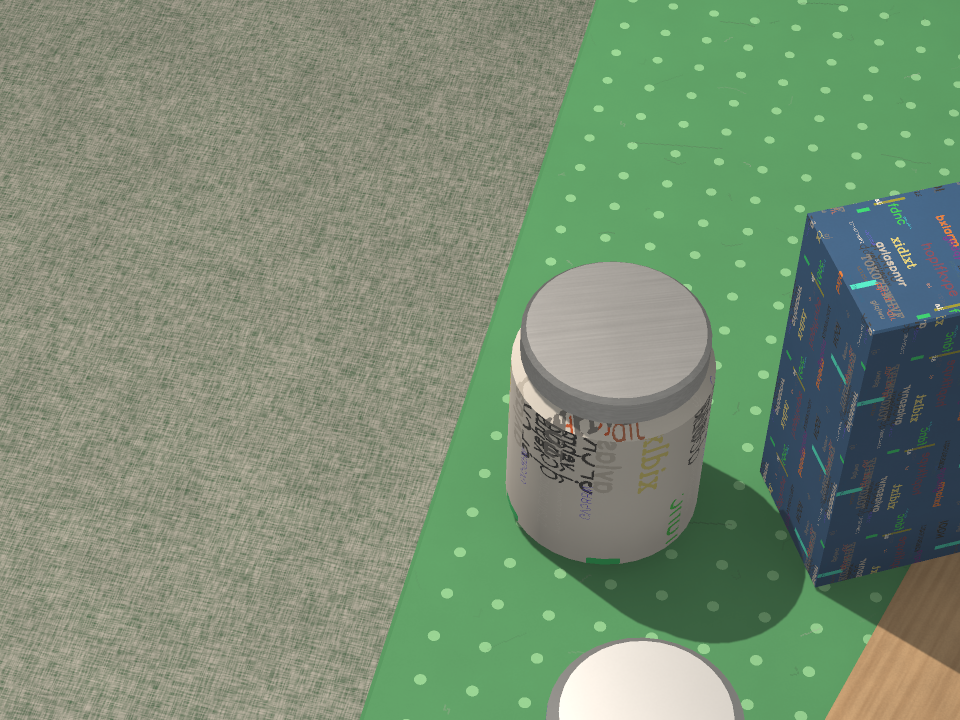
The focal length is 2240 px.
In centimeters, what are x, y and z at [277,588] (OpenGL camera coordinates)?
(-17.8, -20.0, -196.6)

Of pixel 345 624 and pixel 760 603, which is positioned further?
pixel 345 624

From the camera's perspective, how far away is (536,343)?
0.864 meters

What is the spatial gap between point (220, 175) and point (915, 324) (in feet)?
5.126

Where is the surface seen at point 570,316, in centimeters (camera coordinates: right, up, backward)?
(3.5, 1.7, -87.3)

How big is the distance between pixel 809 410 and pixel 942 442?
53 mm

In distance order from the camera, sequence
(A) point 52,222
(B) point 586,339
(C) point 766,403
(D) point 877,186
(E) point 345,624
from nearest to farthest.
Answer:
(B) point 586,339 < (C) point 766,403 < (D) point 877,186 < (E) point 345,624 < (A) point 52,222

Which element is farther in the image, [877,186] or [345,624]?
[345,624]

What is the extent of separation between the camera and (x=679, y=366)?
0.857m

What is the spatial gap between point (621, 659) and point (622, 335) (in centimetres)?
15.9

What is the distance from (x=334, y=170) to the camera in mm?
2305

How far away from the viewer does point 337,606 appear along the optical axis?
195.5 centimetres

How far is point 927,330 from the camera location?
0.808 meters

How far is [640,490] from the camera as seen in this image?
88.4 cm

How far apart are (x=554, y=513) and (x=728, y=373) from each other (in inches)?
5.29

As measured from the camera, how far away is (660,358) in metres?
0.860

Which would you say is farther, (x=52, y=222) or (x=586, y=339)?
(x=52, y=222)

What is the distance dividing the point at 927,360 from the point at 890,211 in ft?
0.194

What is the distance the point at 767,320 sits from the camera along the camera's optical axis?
101.7 cm

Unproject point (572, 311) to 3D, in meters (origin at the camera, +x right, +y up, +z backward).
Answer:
(0.036, 0.019, -0.875)

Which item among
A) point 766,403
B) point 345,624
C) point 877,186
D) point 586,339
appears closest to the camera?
point 586,339

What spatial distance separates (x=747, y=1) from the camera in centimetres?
116.0

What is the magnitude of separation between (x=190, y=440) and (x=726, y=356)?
3.730 feet
